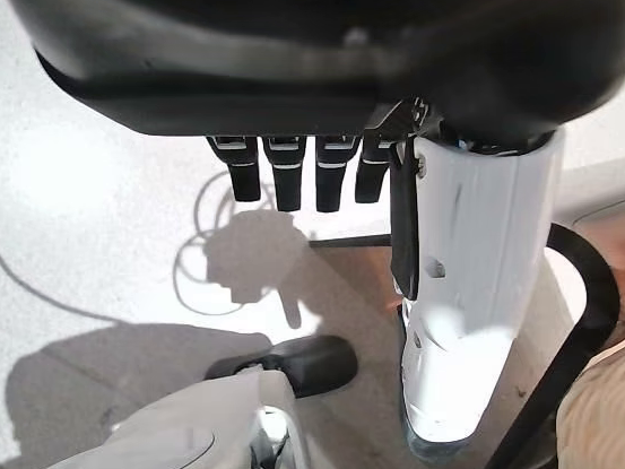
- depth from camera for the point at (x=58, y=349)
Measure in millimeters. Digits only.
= 413
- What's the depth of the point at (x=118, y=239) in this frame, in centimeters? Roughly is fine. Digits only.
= 43
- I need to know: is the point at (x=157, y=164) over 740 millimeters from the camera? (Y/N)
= N.
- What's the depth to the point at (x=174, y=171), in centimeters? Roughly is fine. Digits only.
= 44
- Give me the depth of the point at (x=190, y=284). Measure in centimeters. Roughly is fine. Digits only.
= 44
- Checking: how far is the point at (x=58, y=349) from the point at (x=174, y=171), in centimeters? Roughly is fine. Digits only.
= 24
